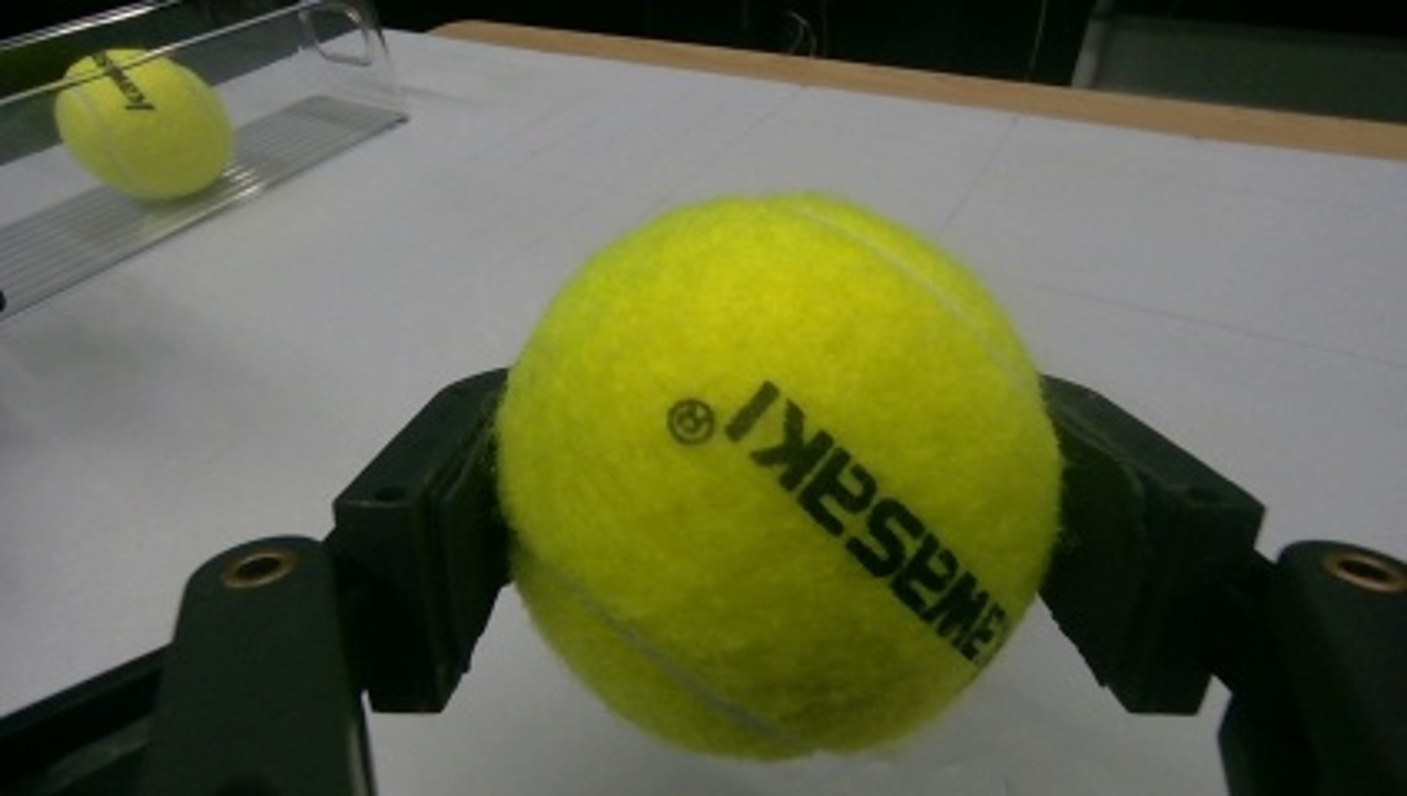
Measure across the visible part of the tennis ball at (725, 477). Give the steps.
Actual size ≈ 5.8 cm
Endpoints: (499, 477), (1056, 477)
Size in the image = 1056 − 499 = 557 px
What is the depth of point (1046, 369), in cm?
22.5
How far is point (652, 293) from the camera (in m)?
0.070
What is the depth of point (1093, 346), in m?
0.231
